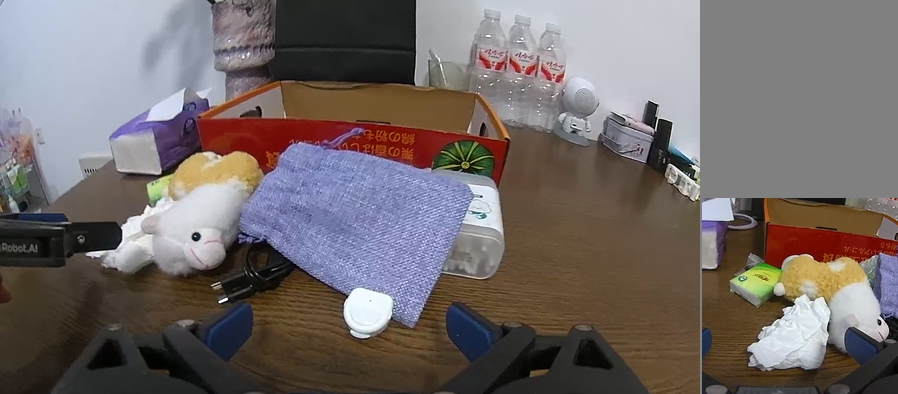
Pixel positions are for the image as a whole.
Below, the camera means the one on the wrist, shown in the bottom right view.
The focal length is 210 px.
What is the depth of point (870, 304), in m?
0.188
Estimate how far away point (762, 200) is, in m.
0.512
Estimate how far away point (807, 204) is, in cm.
47.8
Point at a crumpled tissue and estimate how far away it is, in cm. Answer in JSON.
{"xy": [794, 336], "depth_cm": 17.2}
